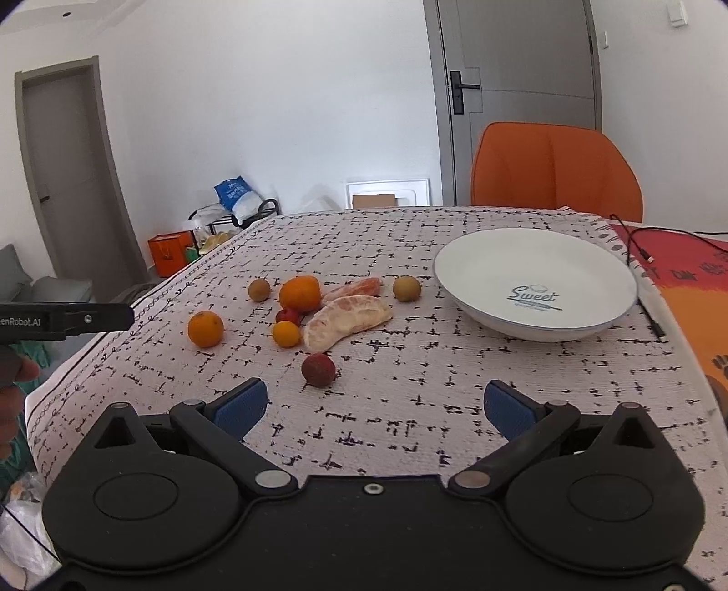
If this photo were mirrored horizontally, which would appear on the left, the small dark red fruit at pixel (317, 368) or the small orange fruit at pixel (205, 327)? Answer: The small dark red fruit
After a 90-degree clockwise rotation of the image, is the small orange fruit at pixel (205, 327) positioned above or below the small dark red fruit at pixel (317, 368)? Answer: Above
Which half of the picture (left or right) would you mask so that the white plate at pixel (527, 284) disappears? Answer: Right
